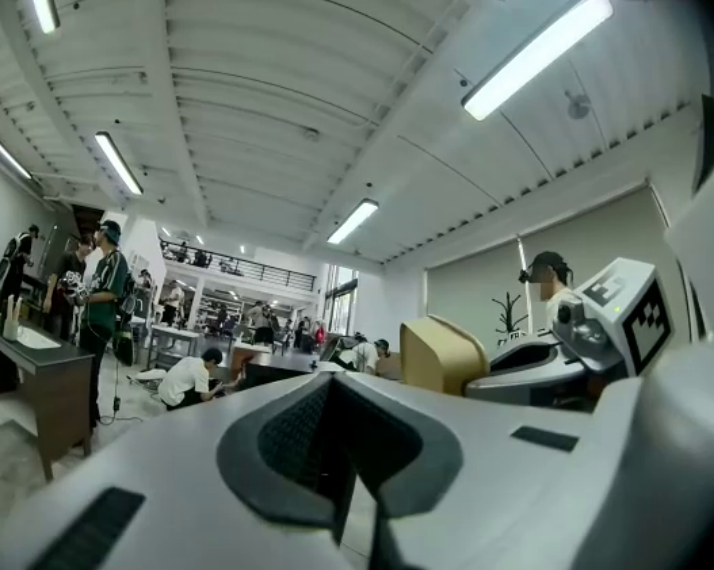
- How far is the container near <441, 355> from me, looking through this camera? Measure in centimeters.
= 19.5
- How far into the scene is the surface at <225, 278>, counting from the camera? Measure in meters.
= 4.315
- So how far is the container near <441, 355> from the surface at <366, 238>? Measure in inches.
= 131.7
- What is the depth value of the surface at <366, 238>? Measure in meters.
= 3.429
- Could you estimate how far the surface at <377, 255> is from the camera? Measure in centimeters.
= 402.8
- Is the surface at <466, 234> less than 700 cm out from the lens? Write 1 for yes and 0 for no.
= 1
